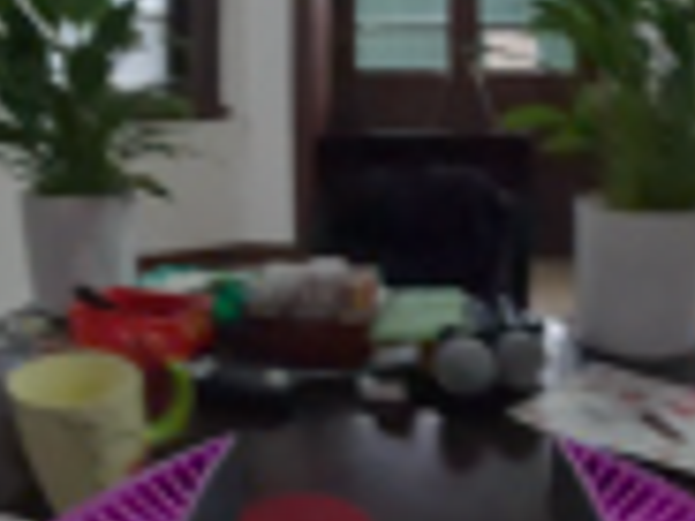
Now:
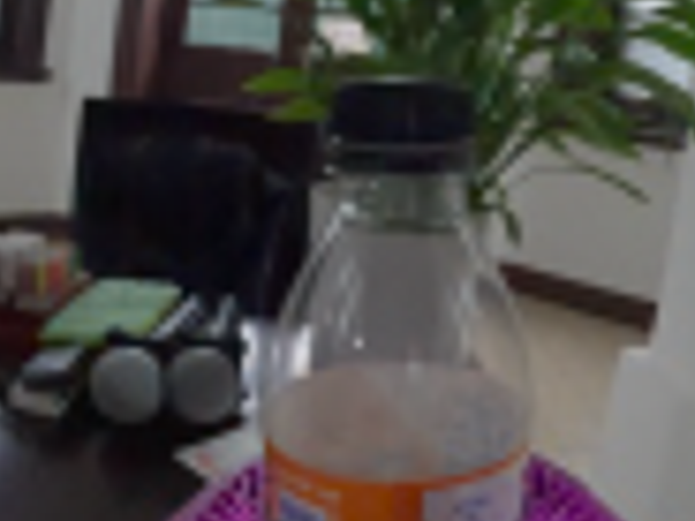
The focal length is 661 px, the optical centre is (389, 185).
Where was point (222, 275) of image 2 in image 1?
[474, 280]
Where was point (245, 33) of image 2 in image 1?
[414, 56]
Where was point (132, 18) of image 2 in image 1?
[304, 52]
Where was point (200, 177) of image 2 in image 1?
[439, 198]
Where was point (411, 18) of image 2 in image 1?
[638, 58]
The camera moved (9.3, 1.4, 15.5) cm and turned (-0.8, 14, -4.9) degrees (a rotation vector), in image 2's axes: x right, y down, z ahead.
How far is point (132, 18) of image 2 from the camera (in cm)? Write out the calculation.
In image 1: (304, 52)
Lens distortion: too large to triangulate
Depth by eye ≈ 314.9 cm
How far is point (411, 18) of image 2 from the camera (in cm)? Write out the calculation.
In image 1: (638, 58)
Lens distortion: too large to triangulate
Depth by eye ≈ 58.0 cm
